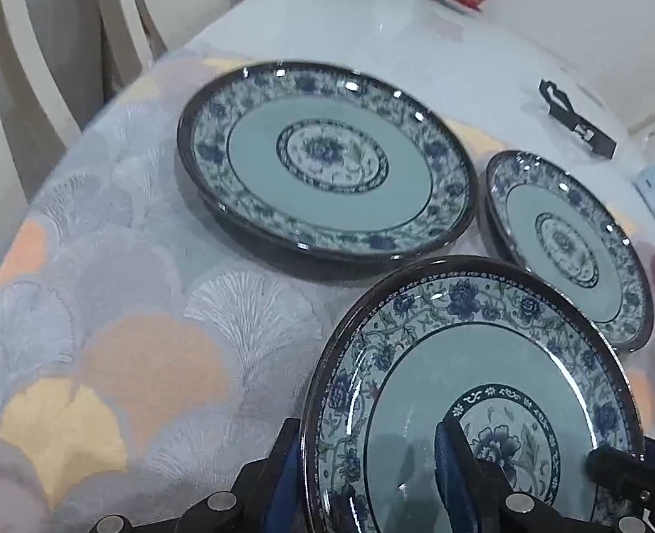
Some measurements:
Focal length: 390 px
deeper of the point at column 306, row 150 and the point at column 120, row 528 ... point at column 306, row 150
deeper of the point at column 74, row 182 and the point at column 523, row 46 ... point at column 523, row 46
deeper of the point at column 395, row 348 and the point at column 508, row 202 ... point at column 508, row 202
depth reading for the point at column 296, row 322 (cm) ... 15.5
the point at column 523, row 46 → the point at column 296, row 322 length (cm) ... 87.2
